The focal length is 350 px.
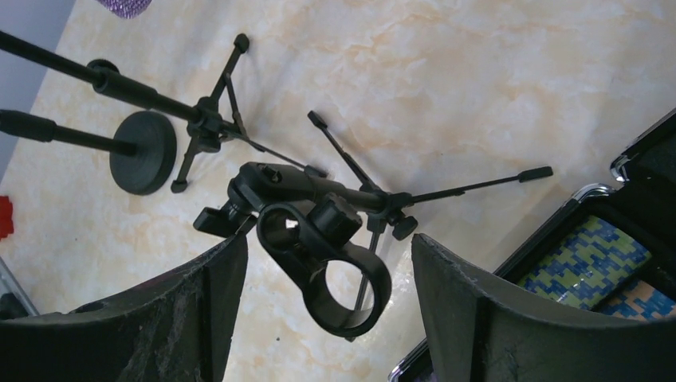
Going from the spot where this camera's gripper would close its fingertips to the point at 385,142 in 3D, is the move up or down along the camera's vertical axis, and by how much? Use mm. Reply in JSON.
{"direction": "up", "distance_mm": 67}

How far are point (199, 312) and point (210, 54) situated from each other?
39.6 cm

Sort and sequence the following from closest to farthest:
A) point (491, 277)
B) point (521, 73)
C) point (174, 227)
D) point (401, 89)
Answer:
point (491, 277) → point (521, 73) → point (401, 89) → point (174, 227)

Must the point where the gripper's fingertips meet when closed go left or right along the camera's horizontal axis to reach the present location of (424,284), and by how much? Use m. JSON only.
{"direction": "right", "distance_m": 0.036}

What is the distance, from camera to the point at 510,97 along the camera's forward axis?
0.277 m

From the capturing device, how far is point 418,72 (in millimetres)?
309

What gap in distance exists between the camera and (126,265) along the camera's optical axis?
445 millimetres

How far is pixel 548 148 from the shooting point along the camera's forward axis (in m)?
0.262

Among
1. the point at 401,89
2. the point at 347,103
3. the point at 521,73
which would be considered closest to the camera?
the point at 521,73

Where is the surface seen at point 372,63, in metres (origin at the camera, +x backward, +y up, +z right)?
(-0.329, 0.124, 0.033)

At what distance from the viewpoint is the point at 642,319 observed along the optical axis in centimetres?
20.1

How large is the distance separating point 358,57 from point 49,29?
1.923 feet

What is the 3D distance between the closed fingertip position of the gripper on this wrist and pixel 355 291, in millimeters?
181

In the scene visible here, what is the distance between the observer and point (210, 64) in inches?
16.35

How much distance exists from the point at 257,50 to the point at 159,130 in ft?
0.518

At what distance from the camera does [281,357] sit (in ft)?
1.112

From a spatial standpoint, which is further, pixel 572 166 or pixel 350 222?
pixel 572 166

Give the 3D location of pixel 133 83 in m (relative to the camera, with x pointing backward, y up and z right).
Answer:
(-0.255, 0.082, -0.153)

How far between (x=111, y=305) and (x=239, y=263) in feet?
0.210

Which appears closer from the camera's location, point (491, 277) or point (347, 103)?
point (491, 277)

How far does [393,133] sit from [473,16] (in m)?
0.120

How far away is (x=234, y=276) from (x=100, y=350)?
2.95 inches

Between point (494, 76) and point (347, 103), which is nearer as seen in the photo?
point (494, 76)

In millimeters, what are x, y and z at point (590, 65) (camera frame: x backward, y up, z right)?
(-256, 96, 189)

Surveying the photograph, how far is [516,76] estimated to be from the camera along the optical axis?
0.907 feet

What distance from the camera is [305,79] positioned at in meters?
0.358

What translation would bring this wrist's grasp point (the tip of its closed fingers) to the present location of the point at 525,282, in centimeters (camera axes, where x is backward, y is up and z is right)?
(-7.9, -3.9, 12.9)
